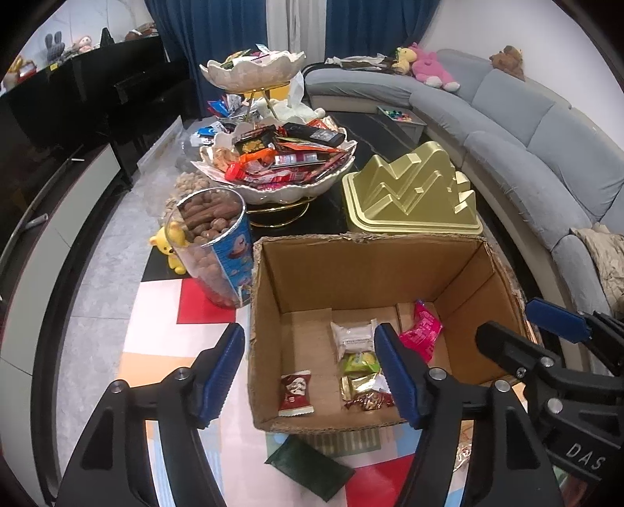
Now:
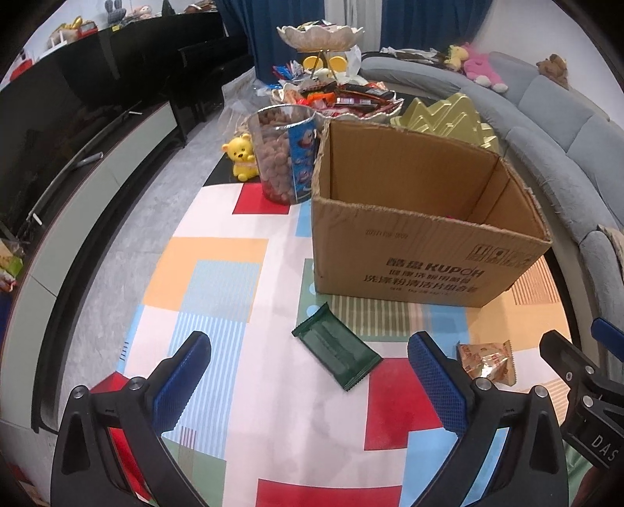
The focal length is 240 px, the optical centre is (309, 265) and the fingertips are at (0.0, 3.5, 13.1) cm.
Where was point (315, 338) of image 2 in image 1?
[288, 466]
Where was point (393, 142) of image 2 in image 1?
[349, 254]
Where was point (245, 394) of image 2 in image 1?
out of view
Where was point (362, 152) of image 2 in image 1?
[308, 268]
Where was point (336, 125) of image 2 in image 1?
[271, 246]
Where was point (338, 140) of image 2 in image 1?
[276, 261]
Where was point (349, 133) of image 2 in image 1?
[290, 252]
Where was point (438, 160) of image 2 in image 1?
[408, 259]
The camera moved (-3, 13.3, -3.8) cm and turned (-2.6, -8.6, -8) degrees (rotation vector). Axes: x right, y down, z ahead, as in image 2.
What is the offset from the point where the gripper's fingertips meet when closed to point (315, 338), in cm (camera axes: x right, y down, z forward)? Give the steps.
Same point in image 1: (288, 466)
Lens distortion: too large to triangulate
Estimated depth ≈ 25.2 cm
Right of the camera ≈ 0.7 cm
Down from the camera ≈ 7.9 cm
From the fingertips = (right, down, depth) - fingertips = (0.7, 7.9, 25.2) - (0.0, 3.5, 13.1) = (0.7, 4.4, 12.1) cm
Between the fingers? no
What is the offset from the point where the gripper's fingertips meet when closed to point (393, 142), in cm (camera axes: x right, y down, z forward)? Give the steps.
Same point in image 1: (349, 254)
Lens distortion: too large to triangulate
Estimated depth ≈ 24.7 cm
Right of the camera ≈ 10.1 cm
Down from the camera ≈ -14.6 cm
From the fingertips = (right, down, depth) - fingertips = (10.1, -14.6, 24.7) - (0.0, 3.5, 13.1) = (10.1, -18.1, 11.6) cm
Between the fingers? no
